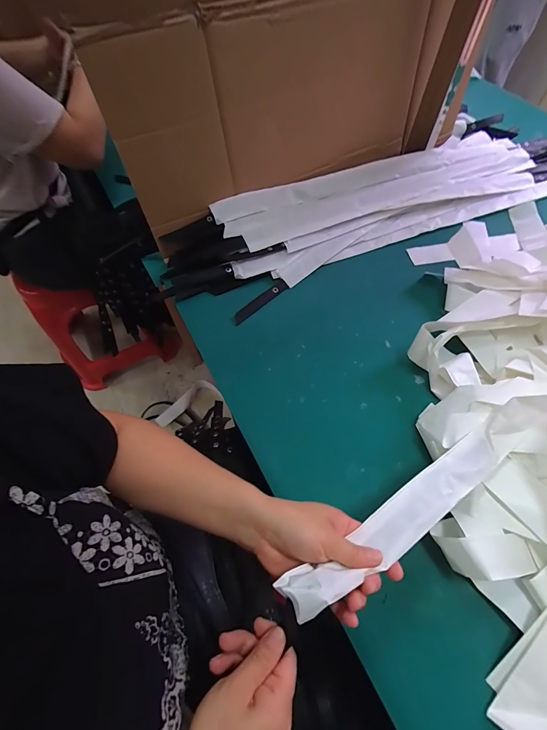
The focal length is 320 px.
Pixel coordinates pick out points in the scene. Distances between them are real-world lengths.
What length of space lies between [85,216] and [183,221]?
392mm

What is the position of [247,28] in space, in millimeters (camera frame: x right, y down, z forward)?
(-38, -495, 473)

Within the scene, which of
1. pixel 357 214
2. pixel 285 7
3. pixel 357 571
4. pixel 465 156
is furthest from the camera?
pixel 465 156

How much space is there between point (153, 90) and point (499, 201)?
2.517 feet

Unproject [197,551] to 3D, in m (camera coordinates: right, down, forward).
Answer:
(-0.101, 0.247, 0.427)

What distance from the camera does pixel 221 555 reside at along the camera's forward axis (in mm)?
432

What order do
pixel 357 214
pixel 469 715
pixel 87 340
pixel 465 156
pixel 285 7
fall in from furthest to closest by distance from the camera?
pixel 87 340, pixel 465 156, pixel 357 214, pixel 285 7, pixel 469 715

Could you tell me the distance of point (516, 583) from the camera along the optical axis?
360mm

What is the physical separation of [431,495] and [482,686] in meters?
0.192

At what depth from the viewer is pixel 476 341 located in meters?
0.491

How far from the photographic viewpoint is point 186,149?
587mm

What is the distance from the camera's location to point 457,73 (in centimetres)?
58.6

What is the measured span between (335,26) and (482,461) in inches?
29.23

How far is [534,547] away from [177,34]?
83.7 cm

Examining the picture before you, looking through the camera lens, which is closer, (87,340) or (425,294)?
(425,294)

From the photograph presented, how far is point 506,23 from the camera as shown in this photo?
4.575 ft

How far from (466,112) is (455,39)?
0.395 meters

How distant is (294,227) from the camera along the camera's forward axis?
0.618 m

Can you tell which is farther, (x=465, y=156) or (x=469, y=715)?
(x=465, y=156)

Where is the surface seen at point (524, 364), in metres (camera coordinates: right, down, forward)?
(0.334, 0.000, 0.428)

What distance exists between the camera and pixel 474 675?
0.332 metres

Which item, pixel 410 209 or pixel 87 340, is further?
pixel 87 340

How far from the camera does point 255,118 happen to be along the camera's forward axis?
669mm
